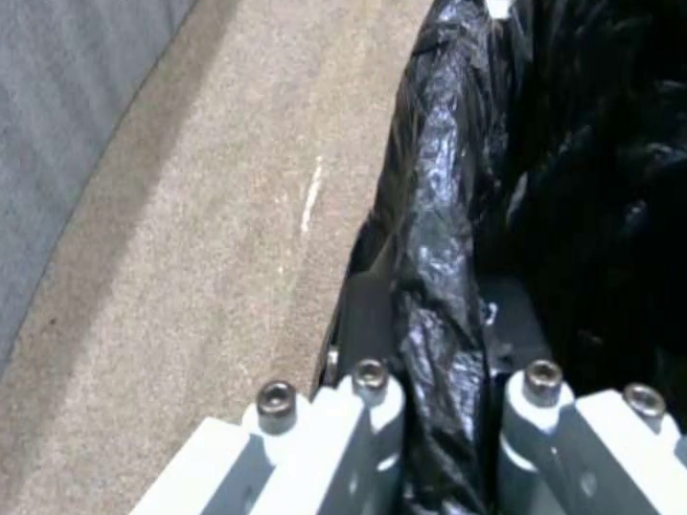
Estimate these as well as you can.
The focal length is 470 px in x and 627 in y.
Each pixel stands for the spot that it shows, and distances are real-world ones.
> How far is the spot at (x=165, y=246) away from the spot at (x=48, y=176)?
Approximately 0.101 m.
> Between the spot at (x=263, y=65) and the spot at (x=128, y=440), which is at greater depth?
The spot at (x=263, y=65).
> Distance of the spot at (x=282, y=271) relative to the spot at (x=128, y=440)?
Approximately 0.142 m.
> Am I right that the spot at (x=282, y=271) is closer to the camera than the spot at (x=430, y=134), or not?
No.
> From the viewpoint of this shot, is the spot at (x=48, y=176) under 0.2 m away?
No.
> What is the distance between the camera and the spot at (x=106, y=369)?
Approximately 0.362 m.
